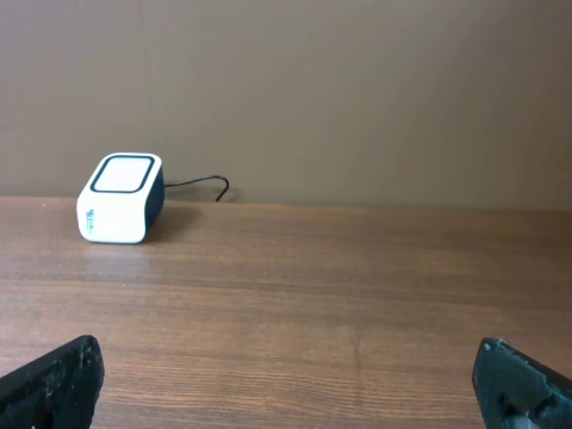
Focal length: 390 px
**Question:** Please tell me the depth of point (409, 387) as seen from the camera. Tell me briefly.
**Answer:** Point (409, 387) lies at roughly 31.1 cm from the camera.

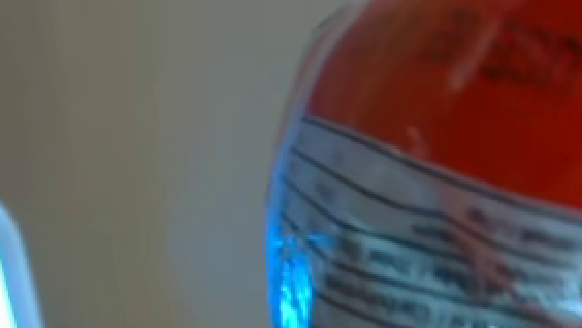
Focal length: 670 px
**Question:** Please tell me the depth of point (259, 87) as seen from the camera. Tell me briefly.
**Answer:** Point (259, 87) lies at roughly 29.0 cm from the camera.

